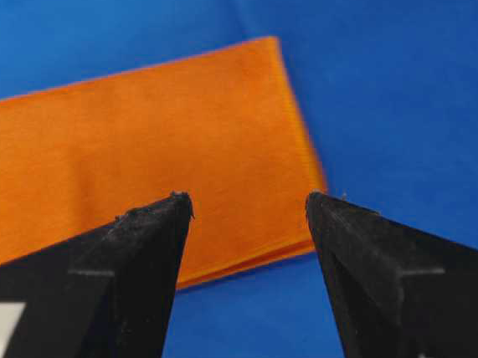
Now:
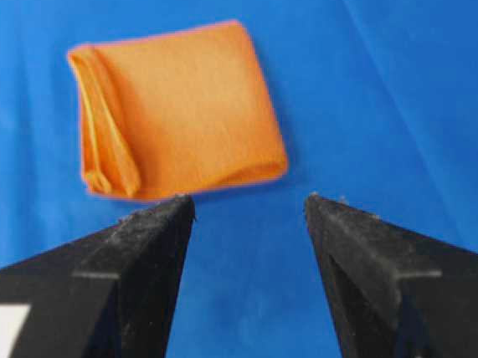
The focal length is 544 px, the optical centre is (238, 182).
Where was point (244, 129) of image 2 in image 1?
hidden
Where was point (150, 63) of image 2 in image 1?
out of view
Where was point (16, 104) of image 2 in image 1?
out of view
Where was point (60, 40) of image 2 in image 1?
out of view
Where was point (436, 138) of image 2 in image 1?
hidden
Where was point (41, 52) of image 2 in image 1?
out of view
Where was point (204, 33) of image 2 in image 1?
[61, 99]
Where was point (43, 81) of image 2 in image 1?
out of view
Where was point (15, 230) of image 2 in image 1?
out of view
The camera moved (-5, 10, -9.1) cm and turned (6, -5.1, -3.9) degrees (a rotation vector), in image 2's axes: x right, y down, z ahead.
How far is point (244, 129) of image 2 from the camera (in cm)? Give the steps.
Same point in image 1: hidden, so can't triangulate
Estimated depth ≈ 39.4 cm
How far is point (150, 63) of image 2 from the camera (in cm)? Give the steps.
Same point in image 1: out of view, so can't triangulate
Estimated depth ≈ 42.7 cm
